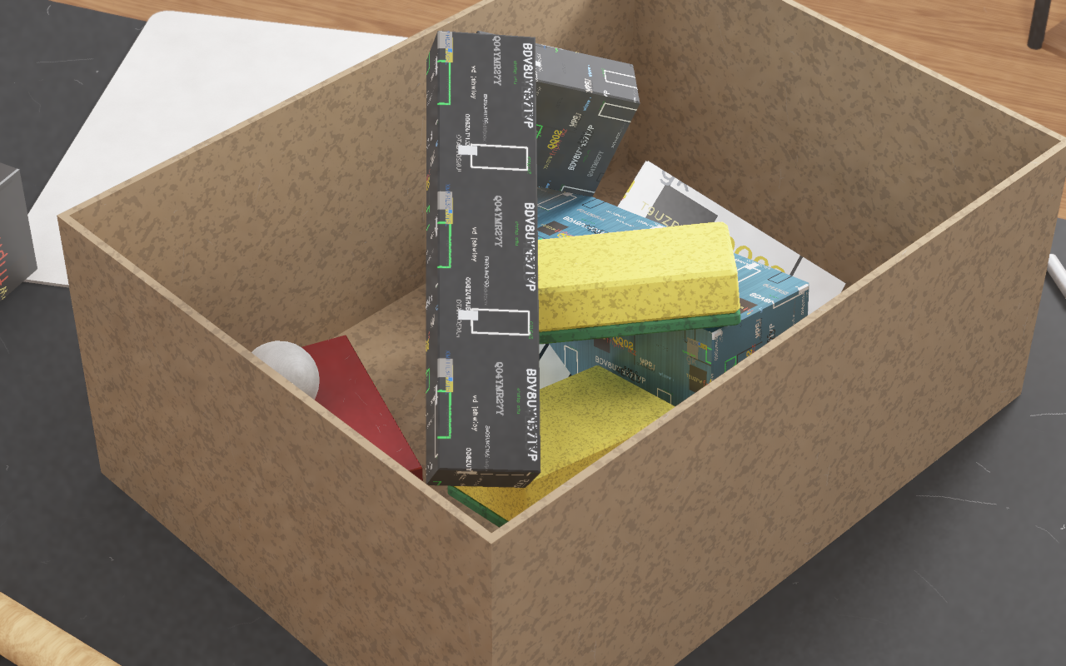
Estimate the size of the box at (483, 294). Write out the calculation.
Actual span: about 20.8 cm
Edge pixels: (483, 33), (483, 486)
Span in the image = 486 - 33 = 453 px
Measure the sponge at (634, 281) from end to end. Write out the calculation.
Actual span: about 9.2 cm
Edge pixels: (539, 291), (736, 272)
Span in the image = sqrt((736 - 539)^2 + (291 - 272)^2) = 198 px
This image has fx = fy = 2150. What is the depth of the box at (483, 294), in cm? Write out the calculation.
Distance = focal length * actual span / span in the image = 2150 * 20.8 / 453 = 98.7 cm
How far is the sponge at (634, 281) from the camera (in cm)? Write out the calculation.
Distance = focal length * actual span / span in the image = 2150 * 9.2 / 198 = 99.9 cm
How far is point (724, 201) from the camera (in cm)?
128.6
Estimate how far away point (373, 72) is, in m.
1.128
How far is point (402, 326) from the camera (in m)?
1.219
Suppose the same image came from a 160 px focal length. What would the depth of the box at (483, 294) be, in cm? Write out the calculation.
Distance = focal length * actual span / span in the image = 160 * 20.8 / 453 = 7.3 cm
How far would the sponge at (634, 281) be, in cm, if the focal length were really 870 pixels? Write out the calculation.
Distance = focal length * actual span / span in the image = 870 * 9.2 / 198 = 40.4 cm
